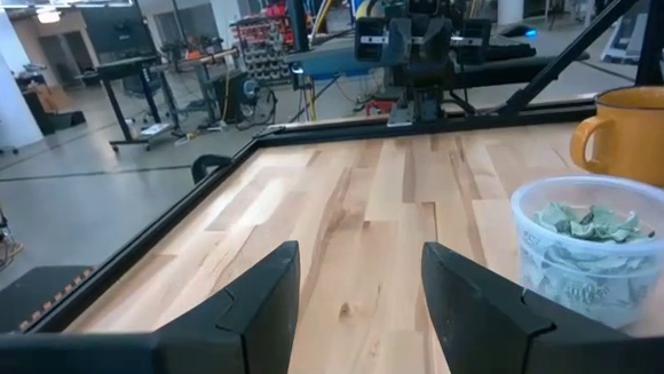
(1) Which is closer to the camera if you compare the spot at (128, 168) and the spot at (372, 135)?
Solution: The spot at (372, 135)
(2) Which is closer to the camera if you compare the spot at (147, 93) and the spot at (285, 229)?
Solution: The spot at (285, 229)
(3) Which is closer to the camera if you compare the spot at (184, 80) and the spot at (338, 182)?
Solution: The spot at (338, 182)
